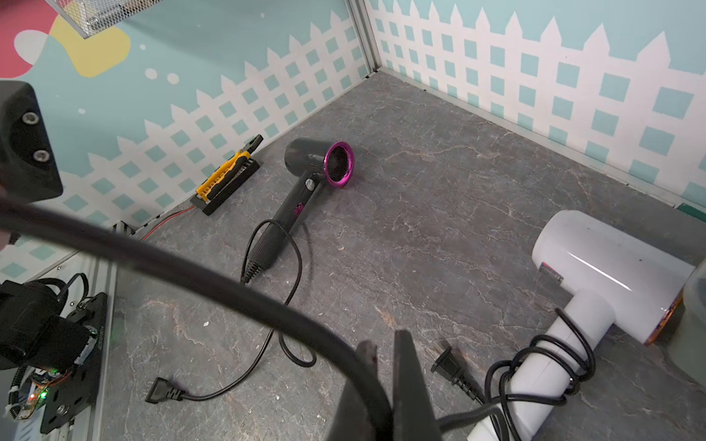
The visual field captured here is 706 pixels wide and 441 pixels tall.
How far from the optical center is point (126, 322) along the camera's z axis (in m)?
0.553

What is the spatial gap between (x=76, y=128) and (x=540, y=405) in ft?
2.753

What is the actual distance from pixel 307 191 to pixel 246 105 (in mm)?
356

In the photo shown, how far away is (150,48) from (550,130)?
750mm

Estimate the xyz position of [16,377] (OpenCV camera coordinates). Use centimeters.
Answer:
(-51.6, 22.3, 54.3)

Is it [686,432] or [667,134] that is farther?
[667,134]

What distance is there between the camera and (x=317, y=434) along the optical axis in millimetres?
342

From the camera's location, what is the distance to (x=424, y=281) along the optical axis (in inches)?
15.40

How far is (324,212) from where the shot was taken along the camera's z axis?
0.533m

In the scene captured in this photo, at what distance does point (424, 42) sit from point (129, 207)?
0.749m

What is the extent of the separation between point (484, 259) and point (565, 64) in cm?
27.2

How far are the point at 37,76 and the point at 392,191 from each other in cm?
64.8

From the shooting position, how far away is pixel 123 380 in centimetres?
48.2

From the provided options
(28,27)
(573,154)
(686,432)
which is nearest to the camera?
(686,432)

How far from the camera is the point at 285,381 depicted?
0.388m

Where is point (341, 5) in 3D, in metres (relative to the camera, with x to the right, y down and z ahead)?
(-0.026, -0.494, 0.717)

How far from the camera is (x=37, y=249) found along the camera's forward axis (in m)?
0.712

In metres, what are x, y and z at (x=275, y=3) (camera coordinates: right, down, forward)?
(-0.170, -0.448, 0.655)

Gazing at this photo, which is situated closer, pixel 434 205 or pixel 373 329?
pixel 373 329

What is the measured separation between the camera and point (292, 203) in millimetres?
514

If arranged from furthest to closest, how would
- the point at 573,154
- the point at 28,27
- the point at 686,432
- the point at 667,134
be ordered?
1. the point at 28,27
2. the point at 573,154
3. the point at 667,134
4. the point at 686,432

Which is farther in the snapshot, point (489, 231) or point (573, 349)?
point (489, 231)

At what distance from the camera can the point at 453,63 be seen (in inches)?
22.20
